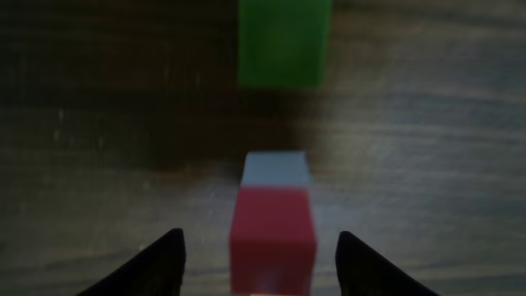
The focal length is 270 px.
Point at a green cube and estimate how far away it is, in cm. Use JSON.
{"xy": [279, 41], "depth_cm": 7.9}
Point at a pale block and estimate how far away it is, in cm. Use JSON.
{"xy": [277, 169], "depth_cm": 10.9}
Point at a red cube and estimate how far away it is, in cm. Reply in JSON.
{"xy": [271, 242], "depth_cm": 7.6}
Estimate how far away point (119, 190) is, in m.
0.13
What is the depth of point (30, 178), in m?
0.13
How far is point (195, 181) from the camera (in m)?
0.13
